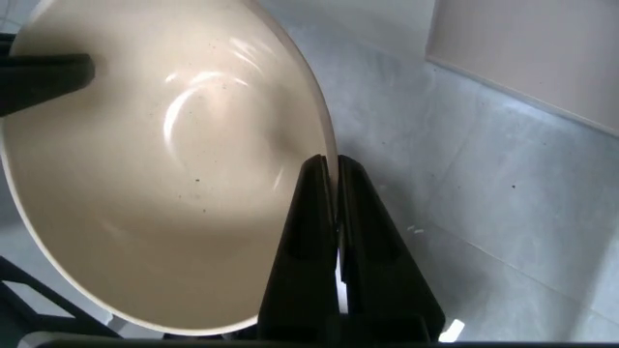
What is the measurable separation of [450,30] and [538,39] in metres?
0.114

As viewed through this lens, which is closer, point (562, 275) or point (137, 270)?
point (137, 270)

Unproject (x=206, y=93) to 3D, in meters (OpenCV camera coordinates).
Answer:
(-0.058, -0.045, 0.179)

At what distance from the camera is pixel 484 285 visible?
581 mm

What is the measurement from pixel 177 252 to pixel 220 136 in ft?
0.242

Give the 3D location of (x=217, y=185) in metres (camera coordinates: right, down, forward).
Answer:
(-0.056, 0.007, 0.192)

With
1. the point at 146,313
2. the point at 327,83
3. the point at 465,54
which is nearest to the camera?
the point at 146,313

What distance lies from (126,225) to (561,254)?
2.139 ft

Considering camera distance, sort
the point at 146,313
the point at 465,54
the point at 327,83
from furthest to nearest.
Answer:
the point at 327,83 > the point at 465,54 > the point at 146,313

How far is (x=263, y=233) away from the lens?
0.593ft

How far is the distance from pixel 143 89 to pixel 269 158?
83mm

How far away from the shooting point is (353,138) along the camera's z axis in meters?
0.649

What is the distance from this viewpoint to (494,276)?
0.574 m

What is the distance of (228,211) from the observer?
0.192 meters

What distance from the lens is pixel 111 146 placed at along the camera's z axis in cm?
18.8

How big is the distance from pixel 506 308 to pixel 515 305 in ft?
0.051

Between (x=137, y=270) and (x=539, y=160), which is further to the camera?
(x=539, y=160)

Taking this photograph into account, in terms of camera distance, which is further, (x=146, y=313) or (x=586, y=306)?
(x=586, y=306)

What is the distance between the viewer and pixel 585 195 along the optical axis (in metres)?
0.519

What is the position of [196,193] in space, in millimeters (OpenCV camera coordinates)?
(-70, 13, 196)

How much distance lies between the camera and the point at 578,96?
41.9 centimetres

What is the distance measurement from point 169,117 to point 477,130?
54.3 centimetres

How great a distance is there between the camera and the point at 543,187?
54.0 cm
